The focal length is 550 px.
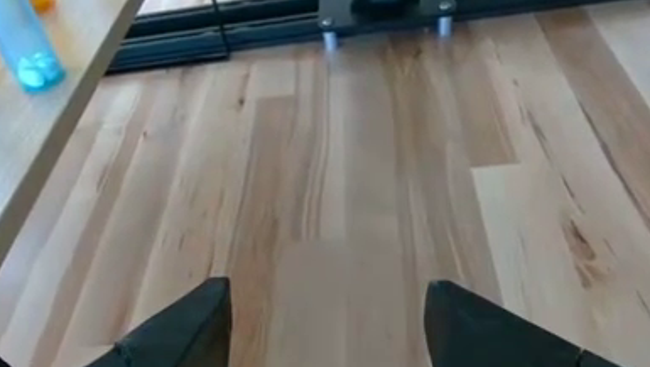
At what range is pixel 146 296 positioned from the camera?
344mm

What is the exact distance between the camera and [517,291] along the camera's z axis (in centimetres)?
31.2

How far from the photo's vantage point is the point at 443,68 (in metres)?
0.483

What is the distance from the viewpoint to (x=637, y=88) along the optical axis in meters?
0.426

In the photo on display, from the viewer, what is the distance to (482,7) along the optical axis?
1.728 ft

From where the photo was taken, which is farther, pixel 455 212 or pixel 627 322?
pixel 455 212

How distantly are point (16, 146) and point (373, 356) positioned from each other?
205 millimetres

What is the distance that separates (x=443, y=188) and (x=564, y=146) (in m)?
0.092

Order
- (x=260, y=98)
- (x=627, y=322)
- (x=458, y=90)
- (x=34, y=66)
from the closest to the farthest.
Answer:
1. (x=34, y=66)
2. (x=627, y=322)
3. (x=458, y=90)
4. (x=260, y=98)

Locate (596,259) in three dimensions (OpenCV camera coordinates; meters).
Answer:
(0.155, 0.044, 0.321)

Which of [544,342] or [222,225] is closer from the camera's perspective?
[544,342]

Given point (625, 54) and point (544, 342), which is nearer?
point (544, 342)

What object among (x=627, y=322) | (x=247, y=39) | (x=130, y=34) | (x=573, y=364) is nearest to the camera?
(x=573, y=364)

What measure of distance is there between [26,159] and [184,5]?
17.61 inches

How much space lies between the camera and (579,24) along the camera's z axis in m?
0.502

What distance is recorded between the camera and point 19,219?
205 millimetres

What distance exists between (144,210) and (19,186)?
7.78 inches

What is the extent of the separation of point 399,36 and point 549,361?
19.19 inches

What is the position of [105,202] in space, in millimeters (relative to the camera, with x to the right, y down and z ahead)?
(-172, 15, 417)

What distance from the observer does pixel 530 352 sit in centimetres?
7.5

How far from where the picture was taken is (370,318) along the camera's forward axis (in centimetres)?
31.1

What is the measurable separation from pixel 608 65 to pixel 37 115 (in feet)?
1.369

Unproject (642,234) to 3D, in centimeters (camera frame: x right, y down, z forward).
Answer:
(18.5, 3.0, 33.0)
